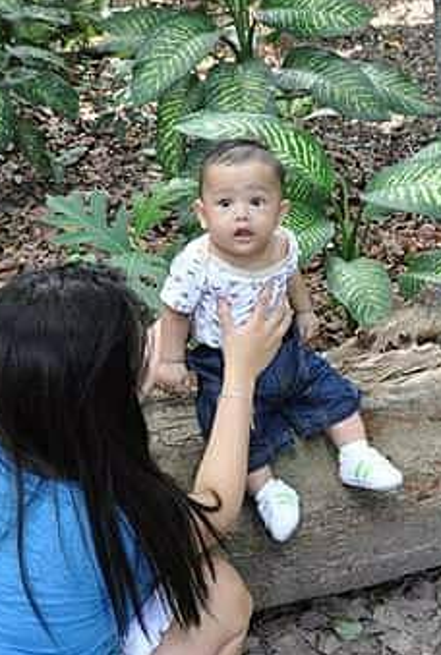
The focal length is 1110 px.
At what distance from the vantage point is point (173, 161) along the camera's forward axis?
3.25 metres

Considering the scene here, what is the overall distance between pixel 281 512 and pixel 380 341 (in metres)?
0.85

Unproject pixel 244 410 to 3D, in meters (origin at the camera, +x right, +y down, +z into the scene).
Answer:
(0.04, 0.15, 1.97)

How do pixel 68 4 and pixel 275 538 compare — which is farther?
pixel 68 4

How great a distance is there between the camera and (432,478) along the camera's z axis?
92.3 inches

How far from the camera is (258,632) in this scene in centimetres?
242

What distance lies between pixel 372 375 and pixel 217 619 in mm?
838

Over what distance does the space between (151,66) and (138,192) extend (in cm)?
182

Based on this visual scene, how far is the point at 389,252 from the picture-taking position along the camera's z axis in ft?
12.9

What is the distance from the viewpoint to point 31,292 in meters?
1.54

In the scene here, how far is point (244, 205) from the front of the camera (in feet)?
6.78

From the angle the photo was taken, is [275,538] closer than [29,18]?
Yes

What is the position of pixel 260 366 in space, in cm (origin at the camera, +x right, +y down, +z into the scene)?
(7, 7, 205)

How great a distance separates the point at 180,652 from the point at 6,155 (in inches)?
147

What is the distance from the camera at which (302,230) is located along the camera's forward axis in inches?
109

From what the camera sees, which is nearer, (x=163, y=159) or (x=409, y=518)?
(x=409, y=518)

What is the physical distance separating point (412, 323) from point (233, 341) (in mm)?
1065

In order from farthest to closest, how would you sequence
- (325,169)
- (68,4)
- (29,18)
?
(68,4) > (29,18) > (325,169)

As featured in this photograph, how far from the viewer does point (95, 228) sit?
9.08ft

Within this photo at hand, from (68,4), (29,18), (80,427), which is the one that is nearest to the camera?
(80,427)

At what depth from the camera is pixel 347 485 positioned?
2318 millimetres

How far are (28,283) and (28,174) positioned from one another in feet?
11.6

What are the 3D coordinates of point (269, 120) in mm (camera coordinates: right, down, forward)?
(120, -503, 2690)
